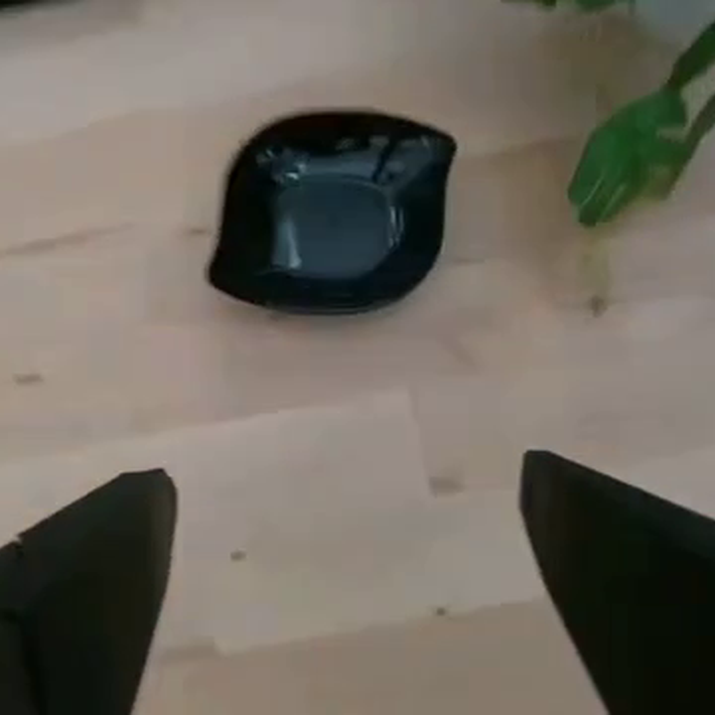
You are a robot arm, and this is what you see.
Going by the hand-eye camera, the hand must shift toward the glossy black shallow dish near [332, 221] up.
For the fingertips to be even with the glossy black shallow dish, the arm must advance 16.8 cm.
